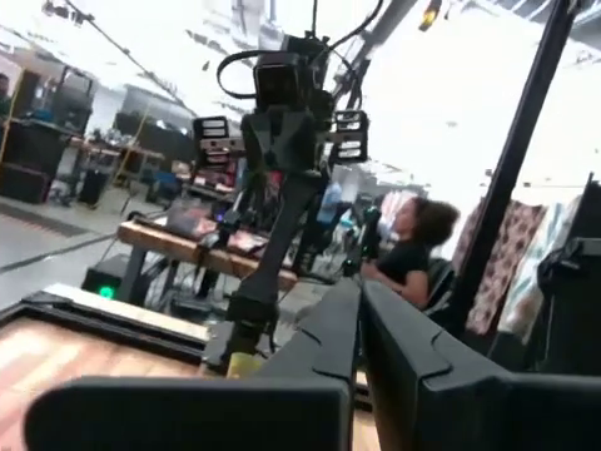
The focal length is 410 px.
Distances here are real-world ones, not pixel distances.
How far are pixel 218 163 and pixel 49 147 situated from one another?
5.532m

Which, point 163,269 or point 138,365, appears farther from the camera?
point 163,269

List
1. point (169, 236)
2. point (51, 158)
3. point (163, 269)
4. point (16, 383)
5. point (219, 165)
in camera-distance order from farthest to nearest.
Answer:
point (51, 158) → point (163, 269) → point (169, 236) → point (16, 383) → point (219, 165)

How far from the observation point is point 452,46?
366.0 centimetres

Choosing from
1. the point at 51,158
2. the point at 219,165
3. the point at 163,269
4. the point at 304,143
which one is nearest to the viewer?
the point at 304,143

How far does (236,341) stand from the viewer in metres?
0.736

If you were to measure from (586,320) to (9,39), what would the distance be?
20.267 feet

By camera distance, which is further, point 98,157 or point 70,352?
point 98,157

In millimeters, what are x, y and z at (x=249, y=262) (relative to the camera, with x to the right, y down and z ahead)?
(-228, 168, 1859)

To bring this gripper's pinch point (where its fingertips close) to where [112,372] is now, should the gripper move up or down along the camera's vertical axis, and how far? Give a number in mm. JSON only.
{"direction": "down", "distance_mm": 202}

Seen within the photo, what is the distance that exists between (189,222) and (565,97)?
3.230m

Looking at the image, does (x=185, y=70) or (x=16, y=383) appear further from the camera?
(x=185, y=70)

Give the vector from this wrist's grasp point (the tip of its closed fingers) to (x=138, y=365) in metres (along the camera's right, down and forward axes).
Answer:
(-0.278, 0.206, 0.557)

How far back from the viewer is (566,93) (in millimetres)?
3281

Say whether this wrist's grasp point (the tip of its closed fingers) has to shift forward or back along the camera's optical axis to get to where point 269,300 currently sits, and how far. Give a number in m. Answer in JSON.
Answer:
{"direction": "forward", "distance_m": 0.624}

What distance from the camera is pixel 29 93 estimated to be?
4935 millimetres

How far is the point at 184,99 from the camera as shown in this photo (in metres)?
5.188

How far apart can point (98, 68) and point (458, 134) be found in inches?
171.45

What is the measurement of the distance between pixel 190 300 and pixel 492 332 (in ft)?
7.743

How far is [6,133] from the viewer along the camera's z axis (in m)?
4.893

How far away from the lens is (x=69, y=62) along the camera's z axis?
4.971 metres

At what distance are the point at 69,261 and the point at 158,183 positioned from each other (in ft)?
6.208

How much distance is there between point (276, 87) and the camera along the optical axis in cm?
43.0

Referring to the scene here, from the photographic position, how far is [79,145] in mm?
5206

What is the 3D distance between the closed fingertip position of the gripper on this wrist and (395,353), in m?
0.038

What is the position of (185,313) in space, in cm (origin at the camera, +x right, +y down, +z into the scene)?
(-76.1, 58.9, 274.6)

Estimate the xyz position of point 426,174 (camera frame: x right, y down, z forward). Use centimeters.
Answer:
(146.0, -58.7, 463.0)
